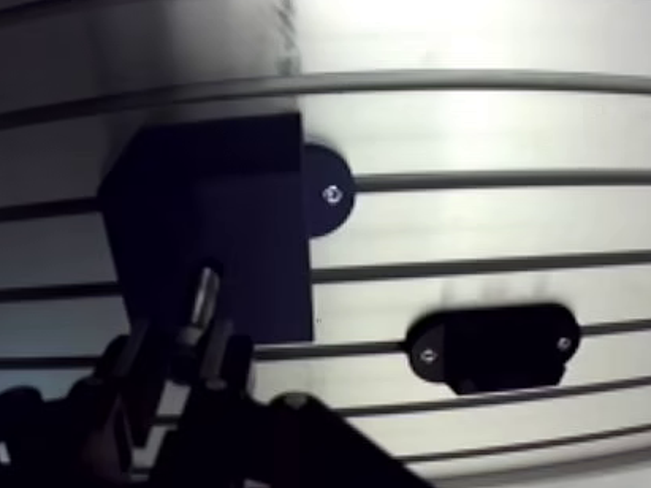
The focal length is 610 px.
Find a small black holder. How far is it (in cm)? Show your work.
Location: (485, 349)
Opposite edges: (489, 307), (496, 389)
Size in the image = sqrt((496 - 489)^2 + (389 - 307)^2) = 82 px
Actual size ≈ 4.5 cm
Depth = focal length * actual size / size in the image = 610 * 4.5 / 82 = 33.5 cm
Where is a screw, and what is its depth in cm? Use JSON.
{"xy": [330, 194], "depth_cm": 27.5}
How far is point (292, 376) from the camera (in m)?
0.349
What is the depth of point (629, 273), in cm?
31.0
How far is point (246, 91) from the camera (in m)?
0.262
